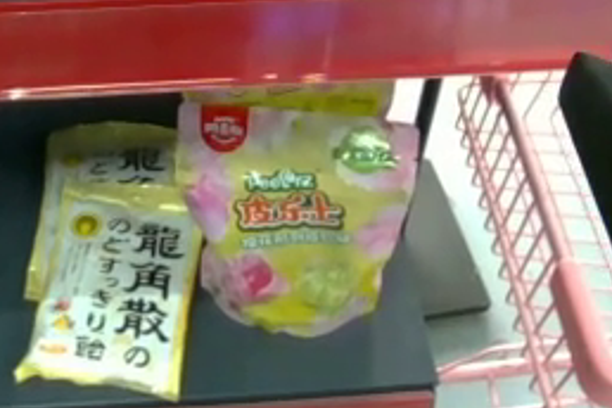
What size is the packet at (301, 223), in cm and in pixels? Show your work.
Actual size ≈ 15.6 cm
Edge pixels: (192, 214), (398, 232)
Size in the image = sqrt((398 - 192)^2 + (232 - 214)^2) = 207 px
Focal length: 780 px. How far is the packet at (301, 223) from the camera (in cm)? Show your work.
Depth = focal length * actual size / size in the image = 780 * 15.6 / 207 = 58.8 cm
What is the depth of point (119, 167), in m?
0.75
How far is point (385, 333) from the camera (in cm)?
68.2
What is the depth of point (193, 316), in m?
0.69
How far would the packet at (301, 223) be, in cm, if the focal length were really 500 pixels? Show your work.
Depth = focal length * actual size / size in the image = 500 * 15.6 / 207 = 37.7 cm
